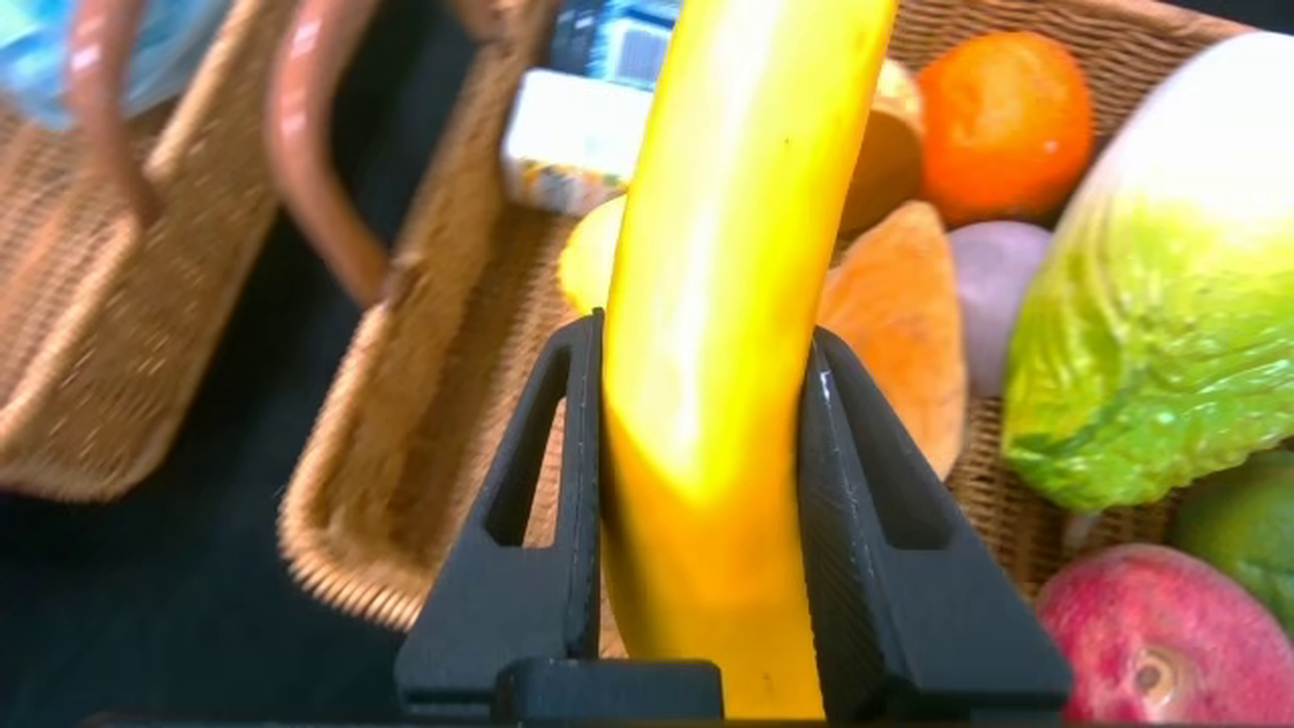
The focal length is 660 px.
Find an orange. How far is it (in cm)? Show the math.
Position in the image: (1005, 122)
Edge pixels: (922, 132), (1093, 121)
Apparent span = sqrt((1093 - 922)^2 + (132 - 121)^2) = 171 px
Actual span ≈ 6.2 cm
Distance = focal length * actual span / apparent span = 660 * 6.2 / 171 = 23.9 cm
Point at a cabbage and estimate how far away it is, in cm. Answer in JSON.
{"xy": [1153, 346], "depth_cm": 17.6}
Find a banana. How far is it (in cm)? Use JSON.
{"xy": [738, 263], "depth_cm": 9.9}
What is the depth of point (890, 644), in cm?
7.1
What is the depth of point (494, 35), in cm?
23.2
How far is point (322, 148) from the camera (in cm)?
16.9
